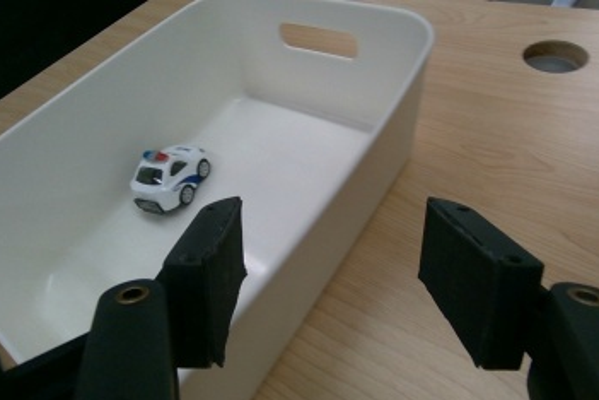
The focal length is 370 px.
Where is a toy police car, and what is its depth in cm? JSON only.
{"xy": [169, 178], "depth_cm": 26.8}
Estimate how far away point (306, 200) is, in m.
0.268
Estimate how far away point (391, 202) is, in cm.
25.6
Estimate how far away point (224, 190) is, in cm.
28.8
